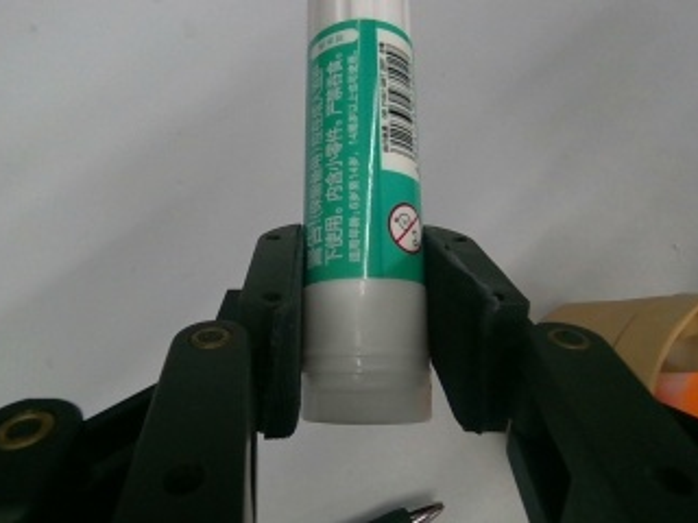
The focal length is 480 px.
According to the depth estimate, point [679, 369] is 20 cm from the camera.
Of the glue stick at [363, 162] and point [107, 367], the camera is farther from point [107, 367].
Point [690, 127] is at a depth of 28 cm.
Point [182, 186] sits 20 cm from the camera.
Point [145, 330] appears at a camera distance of 18 cm.
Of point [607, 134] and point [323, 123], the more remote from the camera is point [607, 134].
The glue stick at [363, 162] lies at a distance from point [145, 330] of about 14 cm.
